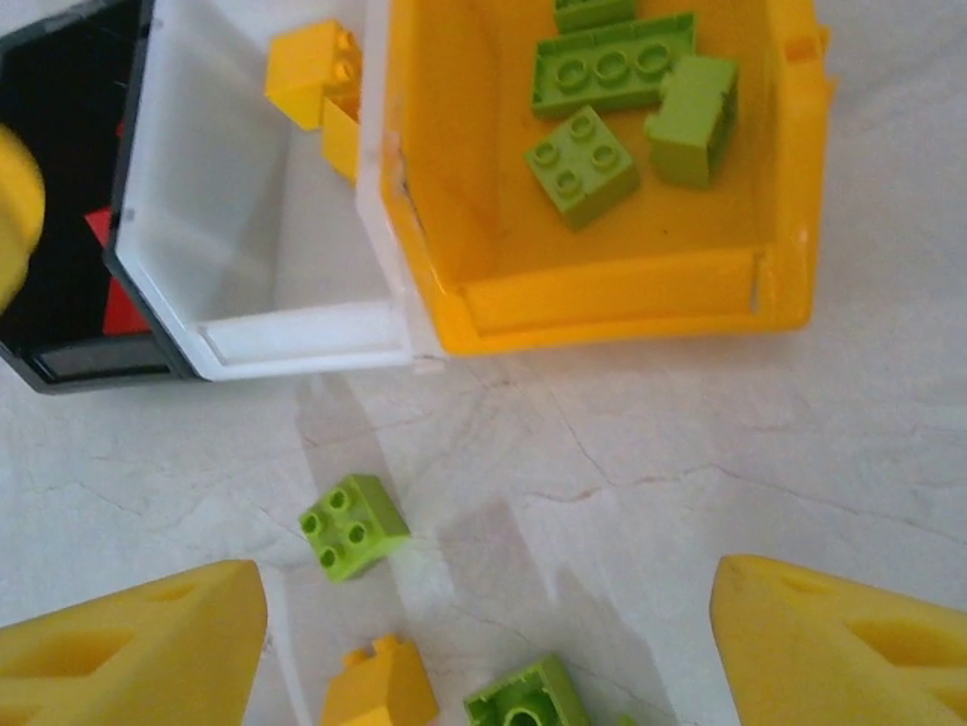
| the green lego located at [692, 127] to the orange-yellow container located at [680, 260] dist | 5 cm |
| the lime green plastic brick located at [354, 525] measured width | 3 cm |
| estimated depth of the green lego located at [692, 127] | 19 cm |
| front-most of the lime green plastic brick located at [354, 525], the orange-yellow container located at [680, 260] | the orange-yellow container |
